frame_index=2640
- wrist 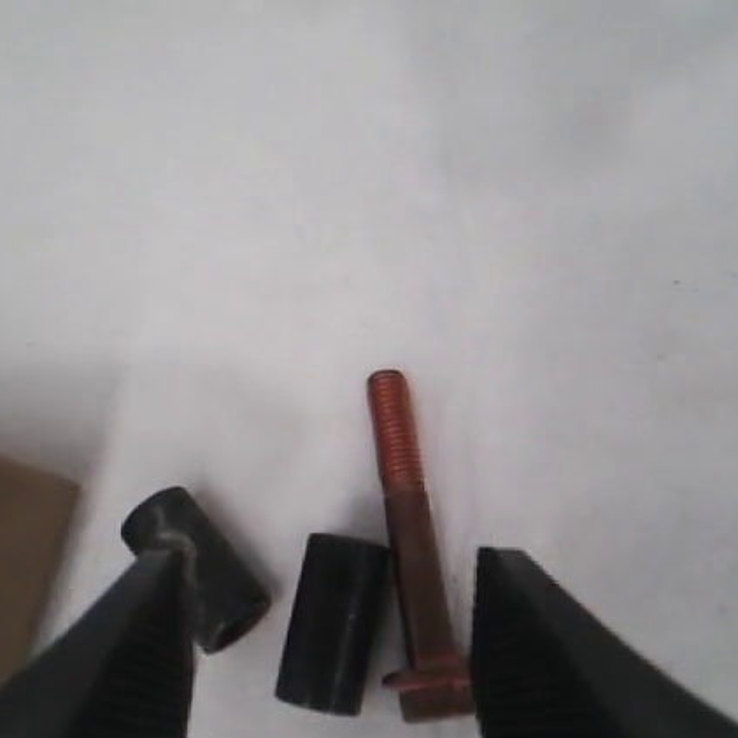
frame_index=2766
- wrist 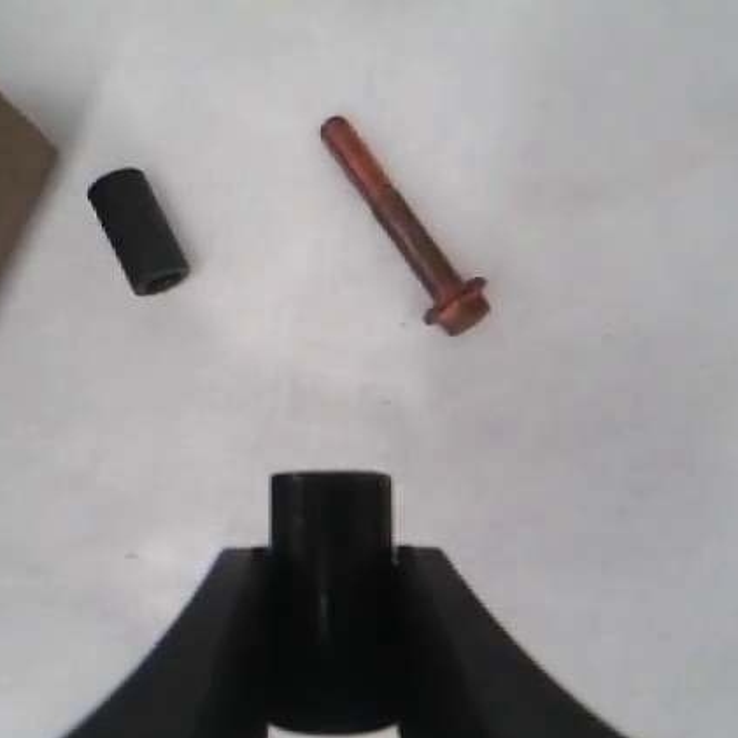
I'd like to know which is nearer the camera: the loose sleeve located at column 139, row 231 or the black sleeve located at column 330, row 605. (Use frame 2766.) the black sleeve
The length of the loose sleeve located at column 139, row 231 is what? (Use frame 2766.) 0.039m
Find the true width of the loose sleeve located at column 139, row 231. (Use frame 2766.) 0.019m
